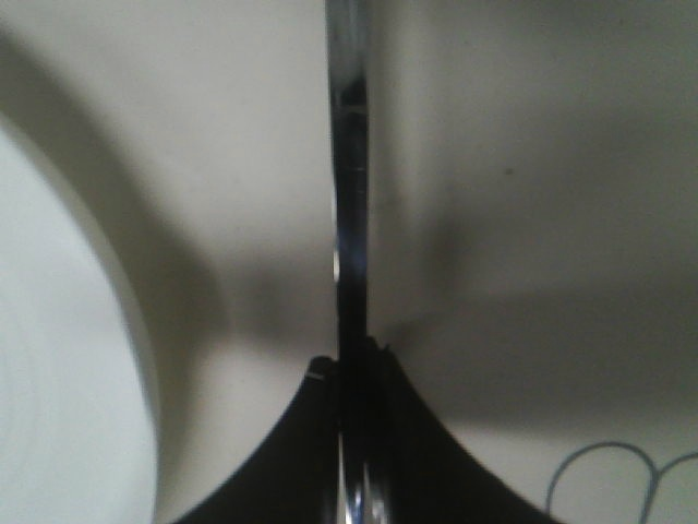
Q: Report the depth value at the spot at pixel (x=550, y=168). Use cm.
A: I'd estimate 11.8 centimeters.
Q: I'm wondering how far the spot at pixel (x=356, y=403) is from the spot at pixel (x=460, y=52). Use cm.
A: 8.1 centimeters or so.
Q: Distance of the spot at pixel (x=120, y=353) from the lens in cm?
A: The depth is 12.9 centimeters.
Q: How far does the camera sit from the spot at pixel (x=356, y=305) in cm?
A: The depth is 12.8 centimeters.
